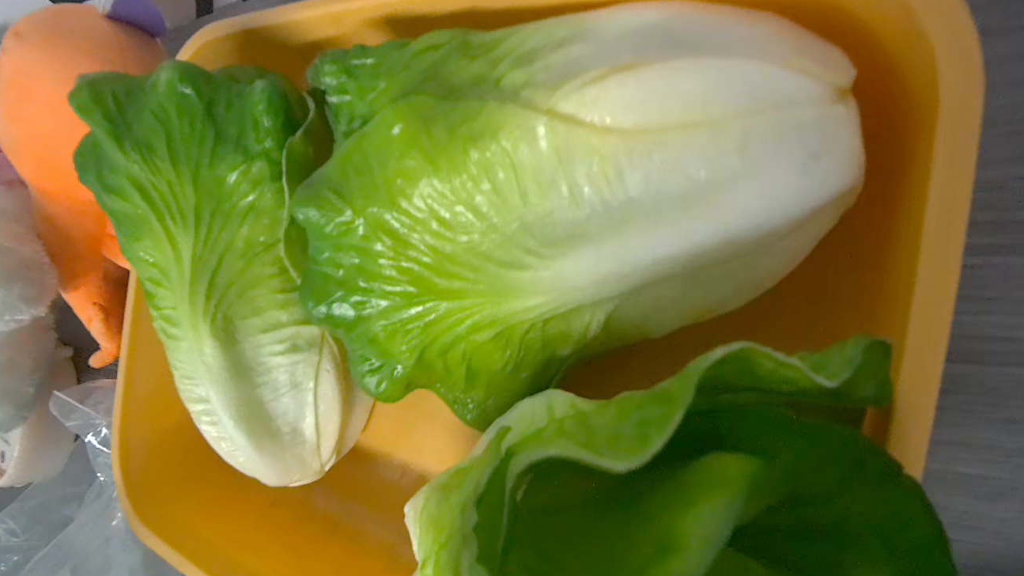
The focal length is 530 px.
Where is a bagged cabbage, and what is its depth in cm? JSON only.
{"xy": [583, 176], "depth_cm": 13.9}
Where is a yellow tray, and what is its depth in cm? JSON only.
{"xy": [298, 555], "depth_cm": 26.4}
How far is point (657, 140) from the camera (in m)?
0.136
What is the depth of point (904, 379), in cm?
11.7
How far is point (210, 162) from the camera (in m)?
0.205
